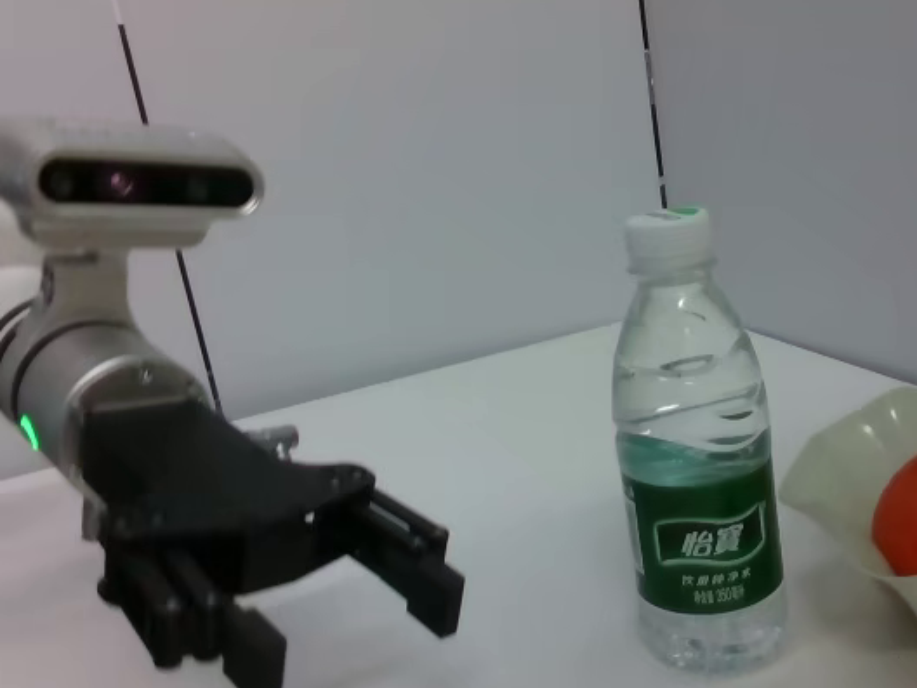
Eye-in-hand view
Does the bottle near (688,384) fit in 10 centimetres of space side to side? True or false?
True.
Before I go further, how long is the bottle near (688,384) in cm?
18.1
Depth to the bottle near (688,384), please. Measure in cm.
38.2
